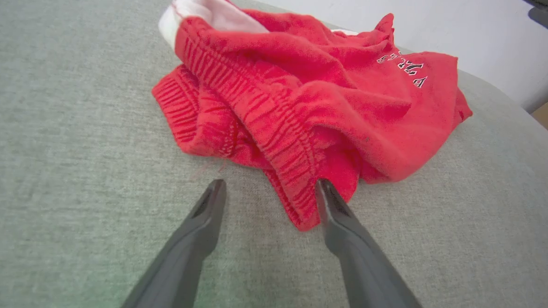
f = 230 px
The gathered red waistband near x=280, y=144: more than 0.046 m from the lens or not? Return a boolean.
true
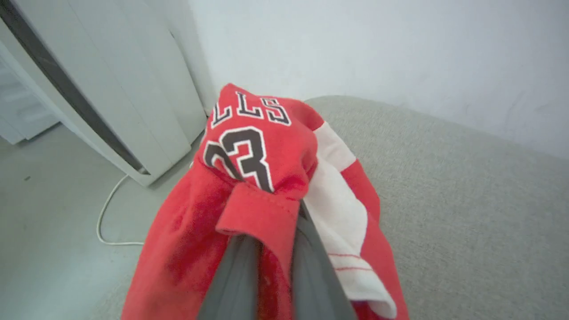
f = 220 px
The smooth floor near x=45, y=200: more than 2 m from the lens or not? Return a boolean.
false
